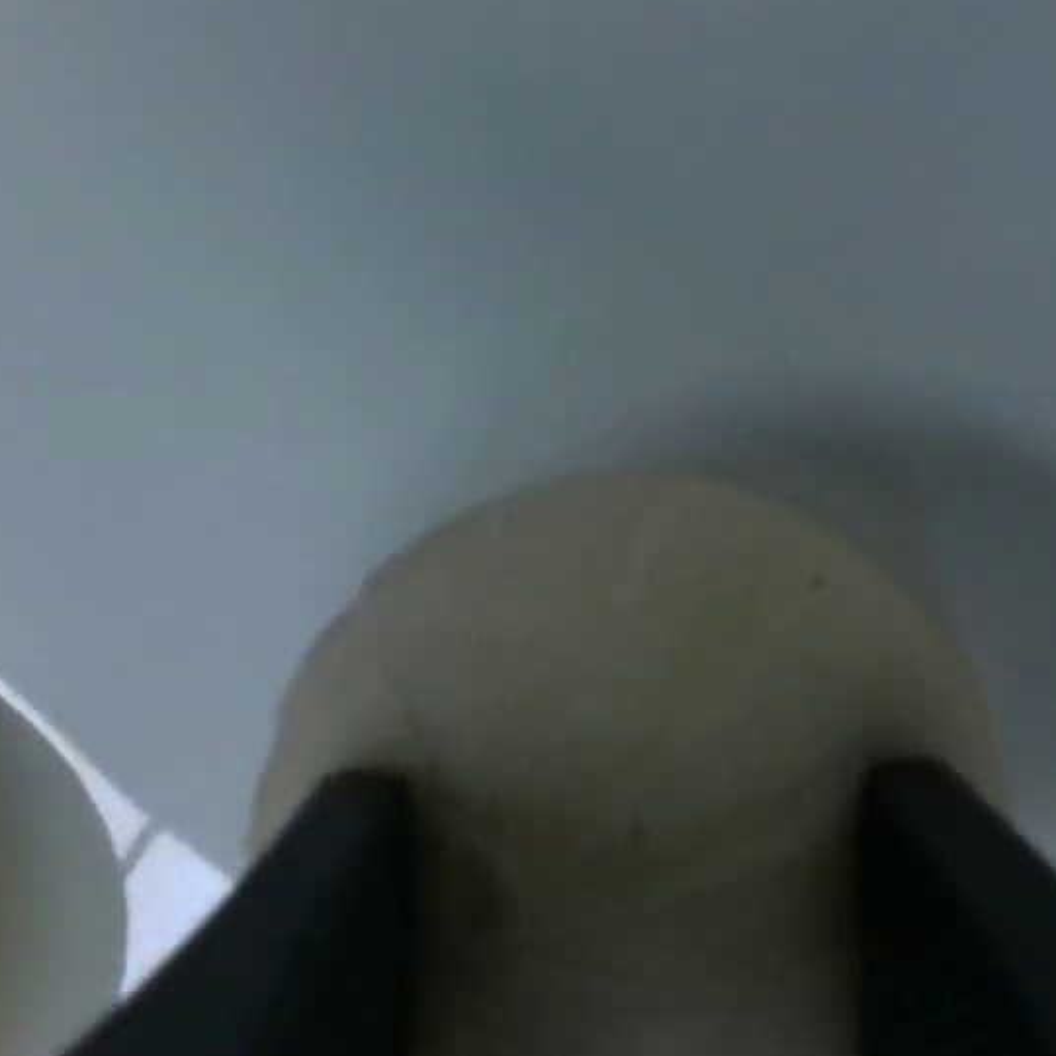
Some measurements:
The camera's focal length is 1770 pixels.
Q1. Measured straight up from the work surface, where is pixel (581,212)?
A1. Approximately 0 mm.

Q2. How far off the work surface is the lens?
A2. Approximately 142 mm.

